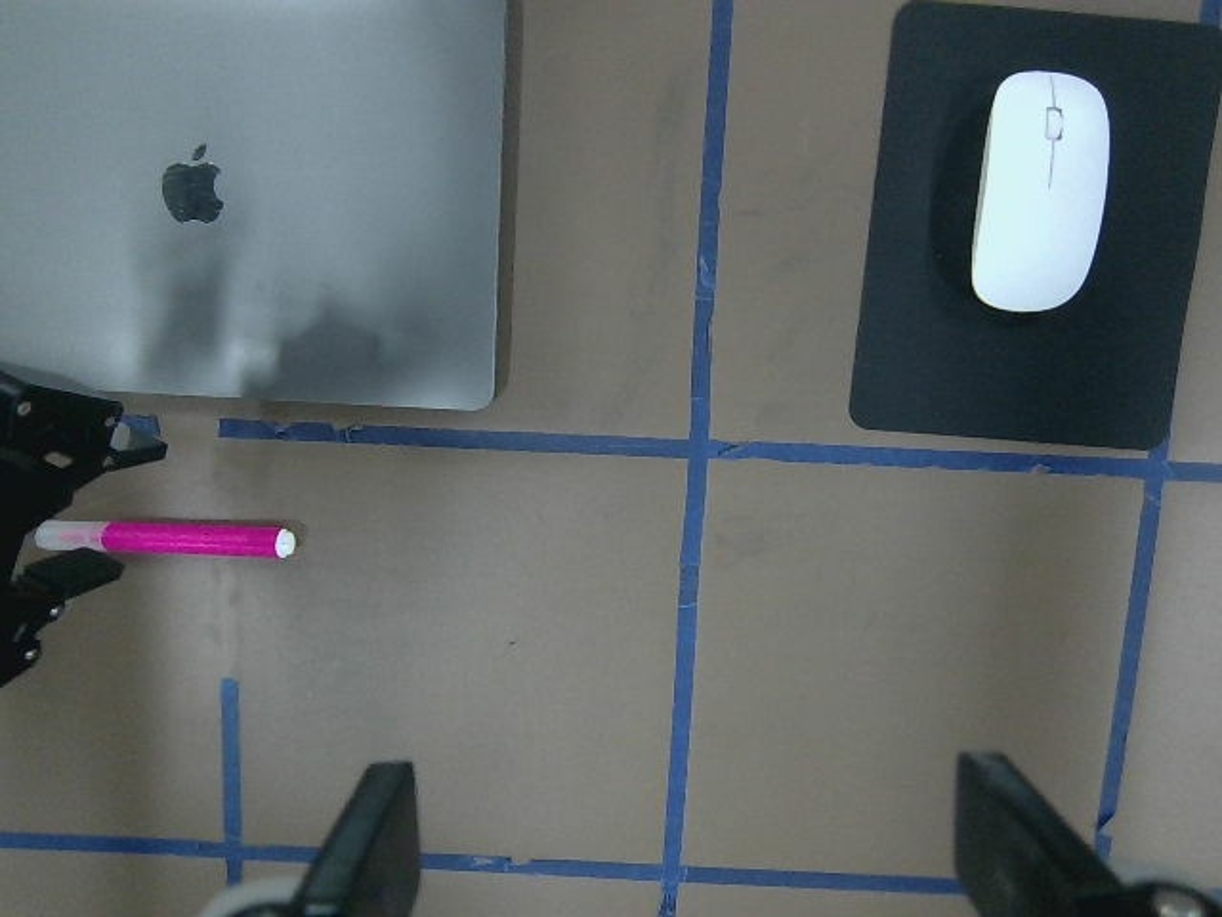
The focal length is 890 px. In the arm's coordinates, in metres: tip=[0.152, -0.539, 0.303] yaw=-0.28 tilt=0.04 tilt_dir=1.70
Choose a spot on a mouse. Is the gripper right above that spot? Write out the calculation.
Mouse: pixel (1041, 199)
Spot straight below the gripper: (648, 522)
Offset right in the picture: about 0.187 m
Offset up in the picture: about 0.156 m
Picture right, in the arm's axes = (cos(yaw), sin(yaw)) = (cos(-0.28), sin(-0.28)) = (0.961, -0.276)
Picture up, in the arm's axes = (-sin(yaw), cos(yaw)) = (0.276, 0.961)
Move = offset right * picture right + offset up * picture up = 0.187 * (0.961, -0.276) + 0.156 * (0.276, 0.961) = (0.223, 0.098) m
New position = tip + move = (0.152, -0.539) + (0.223, 0.098) = (0.375, -0.441) m
Distance to move = sqrt(0.223^2 + 0.098^2) = 0.244 m
Lined up (within 0.02 m)? 0.244 >= 0.02, so no
